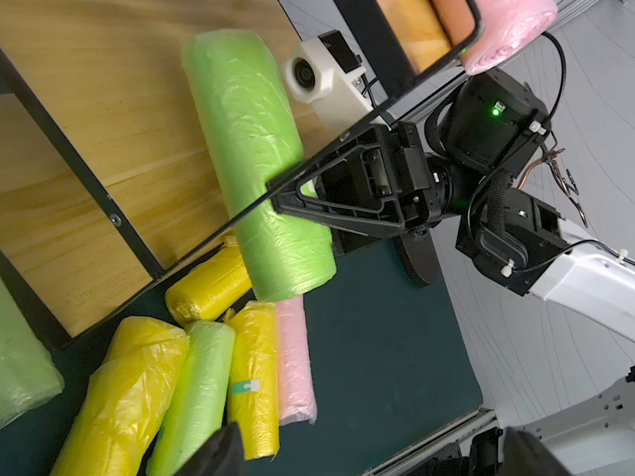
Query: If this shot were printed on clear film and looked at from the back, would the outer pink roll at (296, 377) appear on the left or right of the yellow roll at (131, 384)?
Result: left
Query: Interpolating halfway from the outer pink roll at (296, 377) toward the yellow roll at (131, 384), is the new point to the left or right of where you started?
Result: left
